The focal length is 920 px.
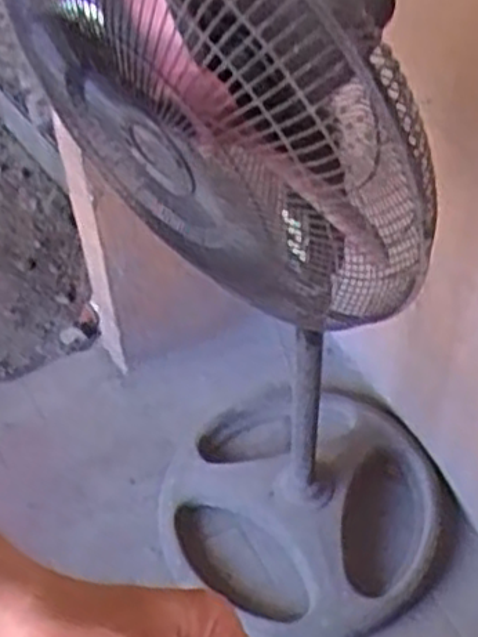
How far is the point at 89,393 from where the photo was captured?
1729mm

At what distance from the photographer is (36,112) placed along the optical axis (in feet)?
6.67

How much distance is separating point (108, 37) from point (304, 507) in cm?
92.8

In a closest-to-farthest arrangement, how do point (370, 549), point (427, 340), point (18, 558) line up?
point (18, 558) < point (427, 340) < point (370, 549)

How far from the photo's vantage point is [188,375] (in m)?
1.72

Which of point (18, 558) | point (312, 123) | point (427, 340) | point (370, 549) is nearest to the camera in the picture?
point (18, 558)

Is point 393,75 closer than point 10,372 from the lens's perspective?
Yes

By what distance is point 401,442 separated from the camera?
1565 mm

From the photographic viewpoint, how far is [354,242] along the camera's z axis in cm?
73.8

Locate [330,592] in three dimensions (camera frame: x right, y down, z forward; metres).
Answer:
(0.142, 0.422, 1.393)

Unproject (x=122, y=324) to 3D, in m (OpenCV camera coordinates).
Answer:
(-0.203, 0.011, 1.622)

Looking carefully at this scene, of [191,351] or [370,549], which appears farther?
[191,351]

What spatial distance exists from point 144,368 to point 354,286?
3.035 feet

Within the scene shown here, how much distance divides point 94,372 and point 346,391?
0.47m

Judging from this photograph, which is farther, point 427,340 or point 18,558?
point 427,340

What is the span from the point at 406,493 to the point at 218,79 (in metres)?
1.03

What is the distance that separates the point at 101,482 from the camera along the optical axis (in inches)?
63.51

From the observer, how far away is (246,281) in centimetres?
85.1

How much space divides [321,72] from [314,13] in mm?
45

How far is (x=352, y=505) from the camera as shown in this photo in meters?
1.58

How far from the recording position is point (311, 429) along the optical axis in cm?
136.0

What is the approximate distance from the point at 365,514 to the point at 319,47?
110.0 cm

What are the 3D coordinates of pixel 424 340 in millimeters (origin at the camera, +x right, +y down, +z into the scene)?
(279, 33, 1372)
